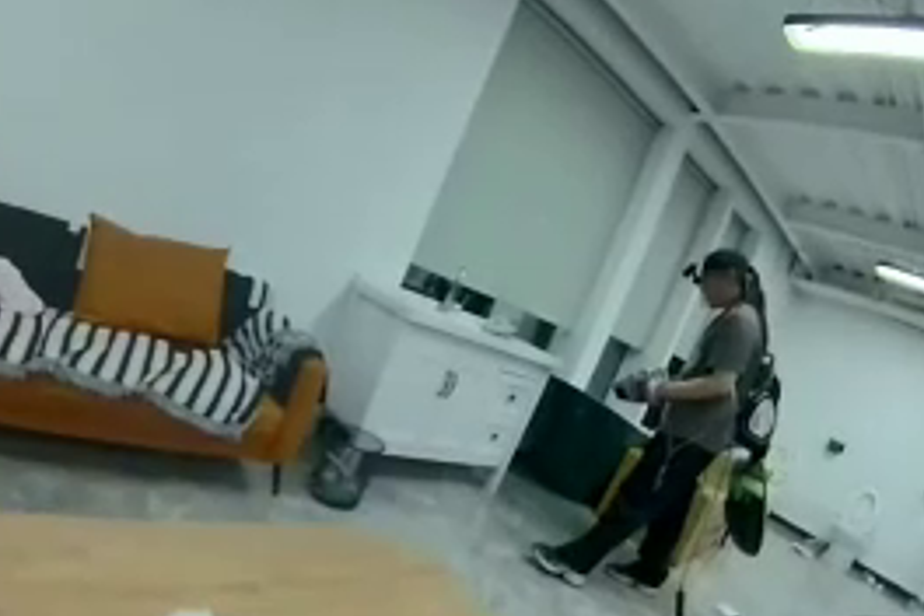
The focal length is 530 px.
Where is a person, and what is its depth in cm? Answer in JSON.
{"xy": [680, 428], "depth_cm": 218.4}
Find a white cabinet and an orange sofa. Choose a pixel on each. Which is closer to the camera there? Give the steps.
White cabinet: pixel (435, 400), depth ≈ 230.5 cm
Orange sofa: pixel (50, 404), depth ≈ 123.2 cm
Comparison: 123.2 < 230.5
Answer: orange sofa
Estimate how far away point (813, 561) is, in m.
4.309
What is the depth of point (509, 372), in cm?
251.1
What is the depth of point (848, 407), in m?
4.677
